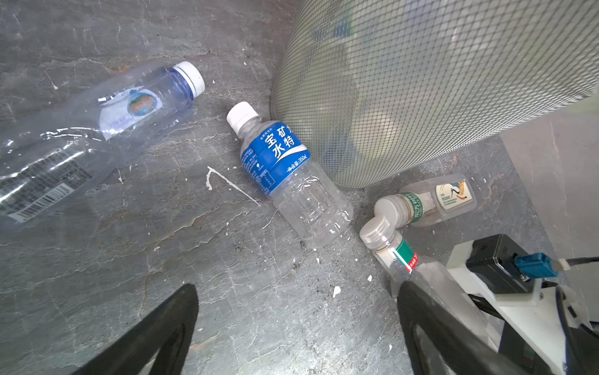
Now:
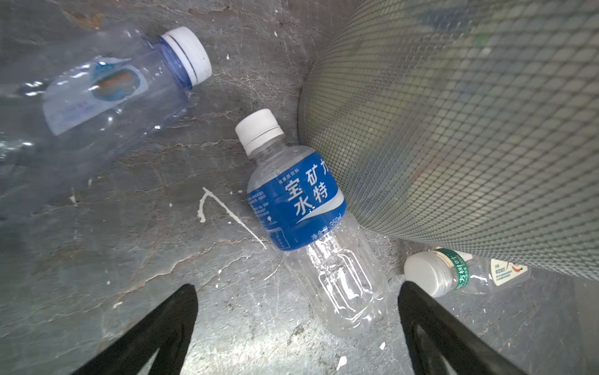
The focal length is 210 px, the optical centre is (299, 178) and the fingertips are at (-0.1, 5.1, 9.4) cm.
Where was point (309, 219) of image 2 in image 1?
[284, 157]
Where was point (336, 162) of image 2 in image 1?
[298, 132]
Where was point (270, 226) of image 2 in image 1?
[259, 171]
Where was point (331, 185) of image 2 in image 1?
[296, 139]
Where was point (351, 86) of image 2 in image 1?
[294, 74]
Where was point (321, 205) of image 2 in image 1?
[290, 149]
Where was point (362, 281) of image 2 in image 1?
[329, 198]
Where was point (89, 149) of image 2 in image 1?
[128, 145]
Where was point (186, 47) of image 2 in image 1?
[187, 71]
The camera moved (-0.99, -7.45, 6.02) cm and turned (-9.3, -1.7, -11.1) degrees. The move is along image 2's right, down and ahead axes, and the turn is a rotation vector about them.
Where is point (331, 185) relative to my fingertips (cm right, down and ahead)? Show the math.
Match in image 1: (296, 139)
Lens distortion: small
With the camera's turn undone = (296, 139) rotated by (9.3, 1.7, 11.1) degrees = (314, 103)
Shift in y = 103 − 185 = -82 px
Pixels from centre = 103 − 178 = -75 px
Depth = (focal length × move down − pixels from centre × move ahead) / shift = (210 × (-7.45) − (-75) × 6.02) / (-82) = (-1564.5 − (-451.5)) / (-82) = -1113 / (-82) = 13.6 cm
Right of the camera = (x − centre x) × depth / focal length = (331 − 299) × 13.6 / 210 = 2.1 cm
Down from the camera = (y − centre y) × depth / focal length = (185 − 178) × 13.6 / 210 = 0.5 cm
From the fingertips = (right, down, depth) − fingertips = (2.1, 0.5, 13.6) − (-0.1, 5.1, 9.4) = (2.2, -4.6, 4.2) cm
Between the fingers? no
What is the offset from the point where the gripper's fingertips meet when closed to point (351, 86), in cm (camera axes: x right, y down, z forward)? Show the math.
Match in image 1: (294, 74)
Lens distortion: small, but non-square pixels can throw off triangulation
Depth by eye ≈ 14.1 cm
Right of the camera ≈ 3.5 cm
Down from the camera ≈ -5.8 cm
From the fingertips = (right, down, depth) − fingertips = (3.5, -5.8, 14.1) − (-0.1, 5.1, 9.4) = (3.6, -10.9, 4.7) cm
Between the fingers? no
